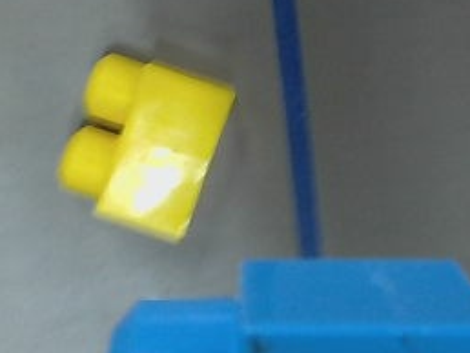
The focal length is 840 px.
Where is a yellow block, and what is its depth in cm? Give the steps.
Location: (144, 168)
Endpoints: (115, 220), (169, 66)
Apparent size = √((169 - 115)² + (220 - 66)²) = 163 px
Actual size ≈ 6.5 cm
Distance = focal length · actual size / apparent size = 840 · 6.5 / 163 = 33.5 cm
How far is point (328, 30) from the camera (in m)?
0.361
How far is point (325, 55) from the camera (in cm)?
36.2
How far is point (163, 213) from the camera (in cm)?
33.7
